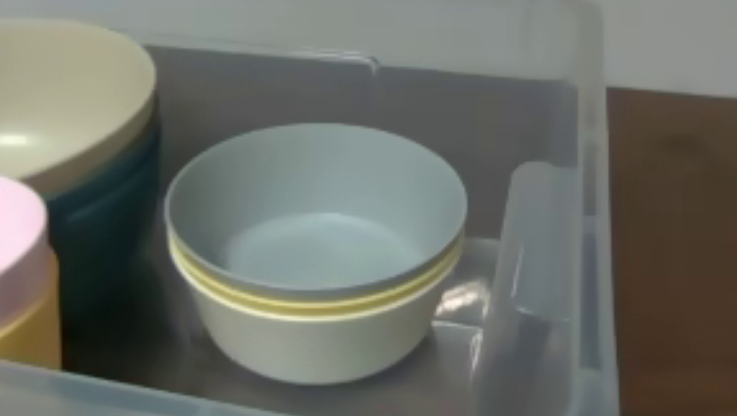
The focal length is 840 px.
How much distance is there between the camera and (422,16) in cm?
36.7

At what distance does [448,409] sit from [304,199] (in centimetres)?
11.5

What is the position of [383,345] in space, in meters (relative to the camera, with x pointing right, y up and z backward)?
(0.006, -0.050, -0.309)

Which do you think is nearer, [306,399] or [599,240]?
[599,240]

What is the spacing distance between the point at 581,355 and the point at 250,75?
0.909 feet

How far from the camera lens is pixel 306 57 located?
38.9cm

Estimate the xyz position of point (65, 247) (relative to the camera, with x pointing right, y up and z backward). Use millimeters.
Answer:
(-112, -15, -311)

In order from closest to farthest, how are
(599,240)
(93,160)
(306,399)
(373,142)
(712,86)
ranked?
1. (599,240)
2. (93,160)
3. (306,399)
4. (373,142)
5. (712,86)

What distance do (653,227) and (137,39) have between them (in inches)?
11.12

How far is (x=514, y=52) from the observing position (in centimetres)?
36.3

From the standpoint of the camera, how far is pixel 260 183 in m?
0.373

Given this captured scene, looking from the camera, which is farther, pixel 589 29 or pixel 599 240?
pixel 589 29

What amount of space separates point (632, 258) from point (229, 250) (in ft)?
0.661

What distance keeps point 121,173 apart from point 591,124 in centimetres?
18.0

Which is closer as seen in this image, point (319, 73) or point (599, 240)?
point (599, 240)

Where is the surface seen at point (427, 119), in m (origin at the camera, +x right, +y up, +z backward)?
(0.028, 0.042, -0.389)

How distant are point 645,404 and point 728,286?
99 millimetres

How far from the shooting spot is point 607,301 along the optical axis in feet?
0.569

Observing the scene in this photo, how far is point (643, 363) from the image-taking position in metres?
0.356

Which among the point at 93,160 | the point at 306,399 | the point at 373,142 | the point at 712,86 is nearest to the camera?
the point at 93,160

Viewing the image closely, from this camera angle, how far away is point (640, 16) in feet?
1.817

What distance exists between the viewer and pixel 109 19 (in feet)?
1.320

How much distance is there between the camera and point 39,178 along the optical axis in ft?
0.947
